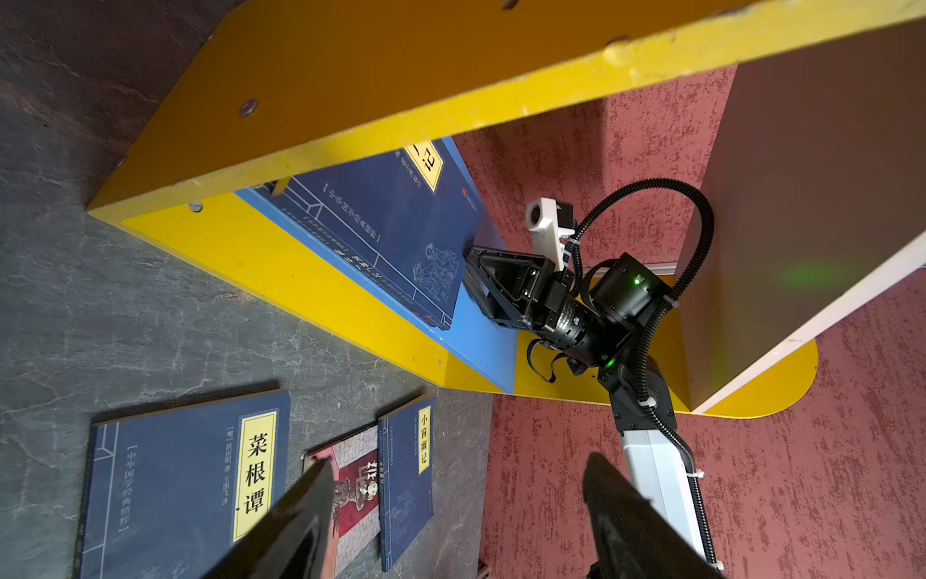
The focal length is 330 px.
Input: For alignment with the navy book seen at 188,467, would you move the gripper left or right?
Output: left
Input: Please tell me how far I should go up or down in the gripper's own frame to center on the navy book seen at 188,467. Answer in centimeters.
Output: down by 13.0
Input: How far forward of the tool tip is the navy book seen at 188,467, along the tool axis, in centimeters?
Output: 9.9
